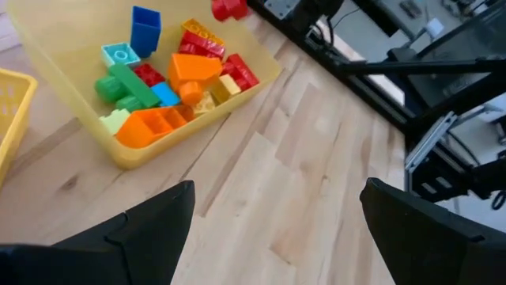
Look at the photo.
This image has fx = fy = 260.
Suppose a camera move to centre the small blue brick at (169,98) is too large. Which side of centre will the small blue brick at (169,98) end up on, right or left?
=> right
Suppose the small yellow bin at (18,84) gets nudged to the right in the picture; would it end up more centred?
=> yes
